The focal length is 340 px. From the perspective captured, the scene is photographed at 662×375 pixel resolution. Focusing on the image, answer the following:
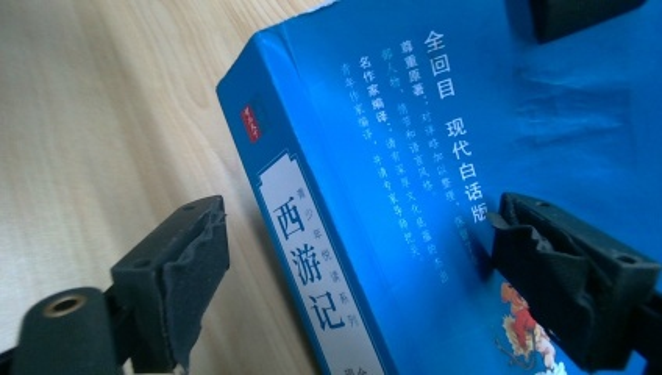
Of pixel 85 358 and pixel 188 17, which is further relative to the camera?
pixel 188 17

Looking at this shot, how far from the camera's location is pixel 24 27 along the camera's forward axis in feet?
0.55

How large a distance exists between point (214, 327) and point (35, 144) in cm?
10.3

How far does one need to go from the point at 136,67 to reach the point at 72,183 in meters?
0.08

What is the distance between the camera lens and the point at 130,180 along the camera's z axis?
0.14m

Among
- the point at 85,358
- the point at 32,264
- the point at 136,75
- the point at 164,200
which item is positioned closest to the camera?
the point at 85,358

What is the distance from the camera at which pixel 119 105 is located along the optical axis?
0.536 feet

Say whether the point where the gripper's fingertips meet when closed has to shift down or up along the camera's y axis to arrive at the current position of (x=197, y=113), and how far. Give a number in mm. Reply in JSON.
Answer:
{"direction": "up", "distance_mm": 48}

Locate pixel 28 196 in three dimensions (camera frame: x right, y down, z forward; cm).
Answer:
(-11.0, 0.3, 12.3)

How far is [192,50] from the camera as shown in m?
0.21

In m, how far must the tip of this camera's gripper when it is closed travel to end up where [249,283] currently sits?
0.06

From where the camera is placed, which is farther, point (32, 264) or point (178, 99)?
point (178, 99)

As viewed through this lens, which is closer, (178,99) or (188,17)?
(178,99)

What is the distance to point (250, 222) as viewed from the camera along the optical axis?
156 mm

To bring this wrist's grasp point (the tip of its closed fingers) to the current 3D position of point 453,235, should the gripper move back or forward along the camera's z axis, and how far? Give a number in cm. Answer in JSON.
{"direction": "back", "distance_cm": 2.3}

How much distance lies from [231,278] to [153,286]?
8.0 cm

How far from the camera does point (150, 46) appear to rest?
195 millimetres

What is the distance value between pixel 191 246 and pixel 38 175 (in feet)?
0.33

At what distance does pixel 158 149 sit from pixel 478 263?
14.3 cm

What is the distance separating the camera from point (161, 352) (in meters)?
0.06

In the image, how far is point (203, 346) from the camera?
0.12 metres

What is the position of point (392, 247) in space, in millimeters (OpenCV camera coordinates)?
(17, 16, 91)

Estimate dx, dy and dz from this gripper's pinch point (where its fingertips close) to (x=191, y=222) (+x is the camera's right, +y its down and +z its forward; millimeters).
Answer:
(-41, 0, -35)

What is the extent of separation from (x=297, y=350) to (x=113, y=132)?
0.12 m

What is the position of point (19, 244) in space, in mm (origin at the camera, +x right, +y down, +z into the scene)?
(-104, 19, 113)

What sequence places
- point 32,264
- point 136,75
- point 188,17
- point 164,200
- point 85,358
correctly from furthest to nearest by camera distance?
point 188,17 > point 136,75 > point 164,200 > point 32,264 > point 85,358

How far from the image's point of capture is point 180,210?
84 mm
